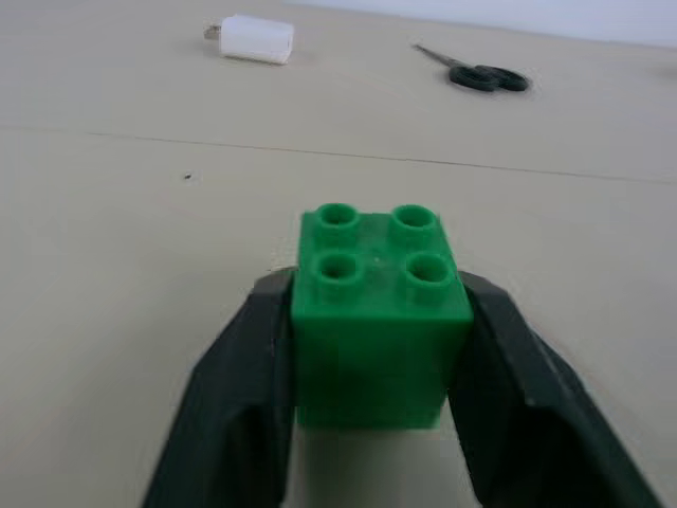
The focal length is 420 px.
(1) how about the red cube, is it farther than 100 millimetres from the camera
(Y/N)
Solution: no red cube in this image
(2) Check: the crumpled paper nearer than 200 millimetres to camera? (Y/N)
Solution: not in the image
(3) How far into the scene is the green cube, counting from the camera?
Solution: 72 millimetres
